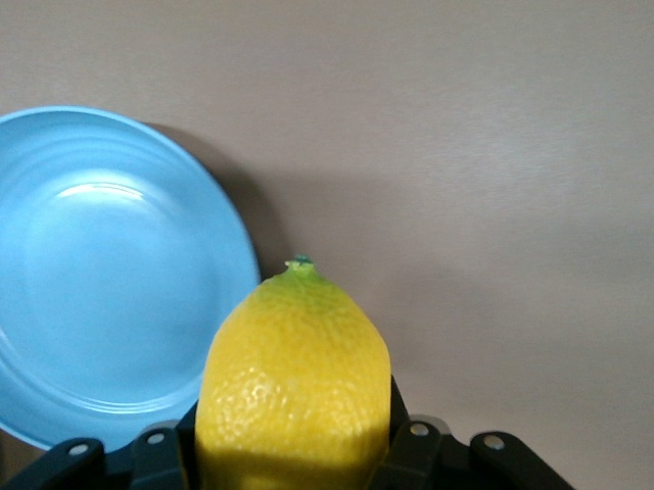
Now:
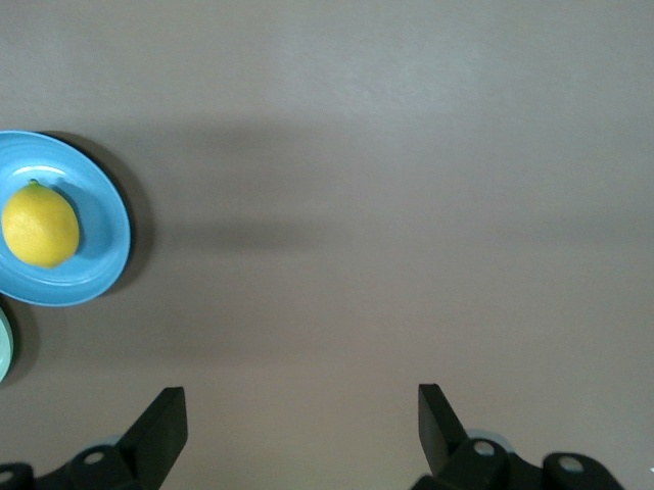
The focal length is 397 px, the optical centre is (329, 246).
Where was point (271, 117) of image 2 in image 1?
[584, 150]
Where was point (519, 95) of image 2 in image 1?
out of view
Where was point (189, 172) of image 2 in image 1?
[390, 234]
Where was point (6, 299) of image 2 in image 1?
out of view
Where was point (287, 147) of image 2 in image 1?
[602, 213]
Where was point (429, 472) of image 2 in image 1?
on the gripper
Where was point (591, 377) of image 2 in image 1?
out of view
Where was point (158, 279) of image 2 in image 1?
hidden
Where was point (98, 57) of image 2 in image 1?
out of view
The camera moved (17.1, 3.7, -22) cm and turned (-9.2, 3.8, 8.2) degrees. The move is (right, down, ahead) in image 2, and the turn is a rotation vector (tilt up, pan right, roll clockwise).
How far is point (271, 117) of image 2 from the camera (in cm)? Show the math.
Same point in image 1: (584, 150)
Lens distortion: small
With the camera's turn undone = (584, 150) rotated by (9.2, -3.8, -8.2) degrees = (541, 49)
Shift in x = 541 - 271 = 270 px
Pixels from centre = 541 - 329 = 212 px
Depth = (focal length · move right - pixels from centre · move ahead) / shift = (397 · 17.1 - 212 · (-22)) / 270 = (6788.7 - (-4664)) / 270 = 11452.7 / 270 = 42.4 cm
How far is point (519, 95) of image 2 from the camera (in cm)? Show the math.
Same point in image 1: out of view, so can't triangulate
Depth by eye ≈ 41.8 cm
